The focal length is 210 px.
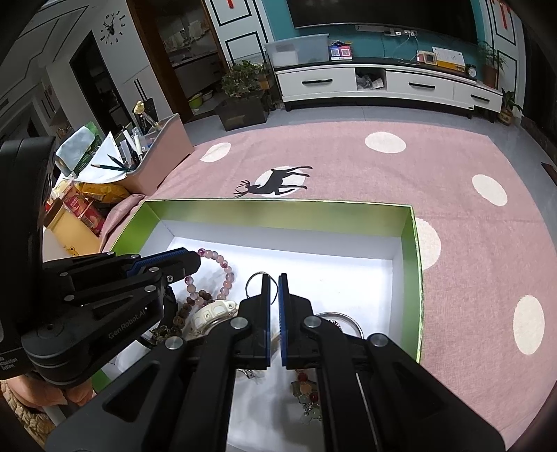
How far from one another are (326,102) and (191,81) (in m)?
2.153

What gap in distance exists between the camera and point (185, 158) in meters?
0.445

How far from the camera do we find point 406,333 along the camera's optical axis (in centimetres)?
9.5

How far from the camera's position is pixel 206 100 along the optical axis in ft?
9.220

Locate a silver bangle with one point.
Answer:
[339, 318]

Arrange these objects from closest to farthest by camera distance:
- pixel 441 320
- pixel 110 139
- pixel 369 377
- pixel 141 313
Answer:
pixel 369 377 < pixel 141 313 < pixel 441 320 < pixel 110 139

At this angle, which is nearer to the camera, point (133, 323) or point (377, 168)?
point (133, 323)

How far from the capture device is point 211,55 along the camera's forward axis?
2641 millimetres

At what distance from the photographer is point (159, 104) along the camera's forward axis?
80.30 inches

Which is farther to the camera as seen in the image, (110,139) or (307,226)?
(110,139)

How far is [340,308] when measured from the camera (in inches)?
6.48

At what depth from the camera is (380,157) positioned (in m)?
0.281

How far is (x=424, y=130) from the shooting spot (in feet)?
0.999

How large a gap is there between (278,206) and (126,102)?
320.2 centimetres

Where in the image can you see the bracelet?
(228,275)

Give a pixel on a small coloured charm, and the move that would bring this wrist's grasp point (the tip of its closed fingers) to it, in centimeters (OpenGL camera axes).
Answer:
(306, 396), offset (2.1, -8.6, 1.4)

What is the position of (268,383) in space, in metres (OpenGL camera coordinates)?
(-0.006, -0.126, -0.137)

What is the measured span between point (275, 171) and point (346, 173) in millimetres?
105

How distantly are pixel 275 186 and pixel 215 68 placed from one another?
12.321 feet

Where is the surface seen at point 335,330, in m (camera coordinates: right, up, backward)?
(0.023, -0.041, -0.074)
